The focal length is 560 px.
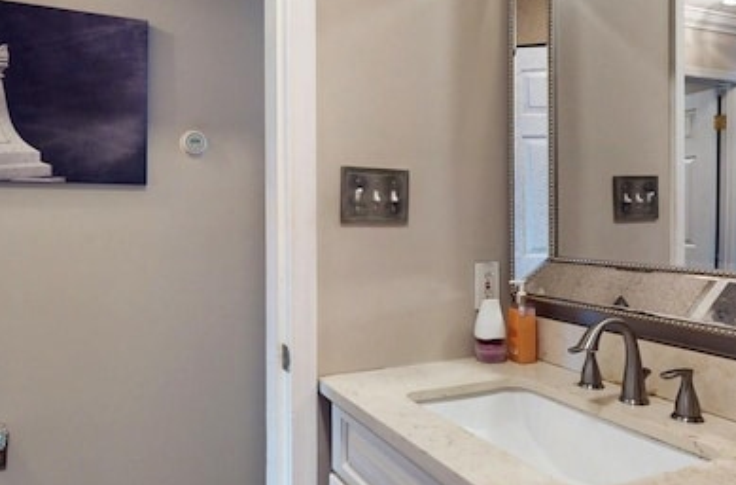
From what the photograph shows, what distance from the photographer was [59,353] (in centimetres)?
195

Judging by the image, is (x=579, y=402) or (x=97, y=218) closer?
(x=579, y=402)

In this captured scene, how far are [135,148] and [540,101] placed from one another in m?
1.40

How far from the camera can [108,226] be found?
6.51ft

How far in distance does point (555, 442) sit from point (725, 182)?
0.60m

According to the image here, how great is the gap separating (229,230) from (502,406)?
1.31m

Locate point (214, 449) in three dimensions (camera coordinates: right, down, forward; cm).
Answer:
(-61, 81, 225)

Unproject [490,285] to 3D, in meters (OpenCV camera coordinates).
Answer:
(0.31, 0.11, 1.50)

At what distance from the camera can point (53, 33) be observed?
183 centimetres

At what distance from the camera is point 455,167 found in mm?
1428

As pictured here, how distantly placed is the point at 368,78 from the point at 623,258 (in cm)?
69

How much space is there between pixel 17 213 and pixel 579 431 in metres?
1.81

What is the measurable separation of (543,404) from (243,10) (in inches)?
70.5

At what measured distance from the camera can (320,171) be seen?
1.26 meters

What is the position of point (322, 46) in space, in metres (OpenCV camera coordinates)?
(-0.10, -0.45, 1.24)

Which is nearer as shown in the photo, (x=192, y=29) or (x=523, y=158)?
(x=523, y=158)

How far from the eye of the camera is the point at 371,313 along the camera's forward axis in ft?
4.40

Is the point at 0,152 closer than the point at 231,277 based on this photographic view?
Yes

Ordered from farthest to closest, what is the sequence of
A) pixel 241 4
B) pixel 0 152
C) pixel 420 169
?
1. pixel 241 4
2. pixel 0 152
3. pixel 420 169

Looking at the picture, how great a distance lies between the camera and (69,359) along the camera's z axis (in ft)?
6.44

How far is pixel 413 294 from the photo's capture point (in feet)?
4.56

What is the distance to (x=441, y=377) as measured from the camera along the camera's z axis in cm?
130

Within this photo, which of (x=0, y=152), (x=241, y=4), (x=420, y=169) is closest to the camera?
(x=420, y=169)
